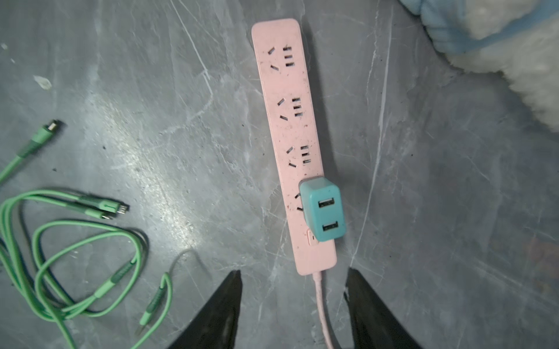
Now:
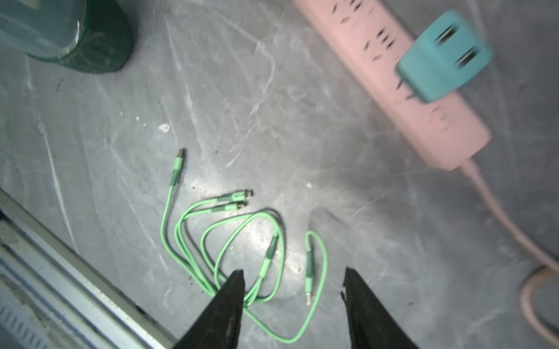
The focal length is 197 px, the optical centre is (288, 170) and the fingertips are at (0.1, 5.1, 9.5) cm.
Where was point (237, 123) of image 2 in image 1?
[144, 132]
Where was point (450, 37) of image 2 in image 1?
[327, 206]
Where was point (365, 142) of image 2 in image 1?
[258, 216]
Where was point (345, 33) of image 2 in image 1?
[278, 128]
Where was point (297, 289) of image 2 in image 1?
[133, 313]
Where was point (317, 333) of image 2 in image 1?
out of view
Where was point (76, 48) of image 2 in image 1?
out of view
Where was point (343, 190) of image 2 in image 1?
[221, 246]
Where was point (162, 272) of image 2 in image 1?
out of view
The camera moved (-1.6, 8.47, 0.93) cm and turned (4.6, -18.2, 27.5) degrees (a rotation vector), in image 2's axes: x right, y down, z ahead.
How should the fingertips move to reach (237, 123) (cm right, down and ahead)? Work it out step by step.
In image 1: (144, 132)
Lens distortion: small
With the camera's turn undone = (144, 132) rotated by (-4.6, 18.2, -27.5) degrees = (225, 199)
Shift in y = 199 − 123 = 76 px
Pixels from centre = 199 − 170 = 29 px
Depth = (focal length × move down − pixels from centre × move ahead) ÷ shift = (197 × 8.47 − 29 × 0.93) ÷ 76 = (1668.59 − 26.97) ÷ 76 = 1641.62 ÷ 76 = 21.6 cm
Right of the camera ≈ -5.6 cm
Down from the camera ≈ -4.8 cm
Offset = (right, down, depth) − fingertips = (-5.6, -4.8, 21.6) − (0.1, 5.1, 9.5) = (-5.7, -9.9, 12.1) cm
If I closed now, would that point be between the fingertips? no
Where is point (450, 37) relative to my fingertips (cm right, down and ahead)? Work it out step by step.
In image 1: (327, 206)
Lens distortion: small
With the camera's turn undone = (327, 206) rotated by (-4.6, 18.2, -27.5) degrees = (417, 186)
Shift in y = 186 − 37 = 149 px
Pixels from centre = 186 − 170 = 16 px
Depth = (focal length × move down − pixels from centre × move ahead) ÷ shift = (197 × 8.47 − 16 × 0.93) ÷ 149 = (1668.59 − 14.88) ÷ 149 = 1653.71 ÷ 149 = 11.1 cm
Right of the camera ≈ 9.2 cm
Down from the camera ≈ -7.0 cm
Offset = (right, down, depth) − fingertips = (9.2, -7.0, 11.1) − (0.1, 5.1, 9.5) = (9.1, -12.1, 1.6) cm
If I closed now, would that point be between the fingertips? no
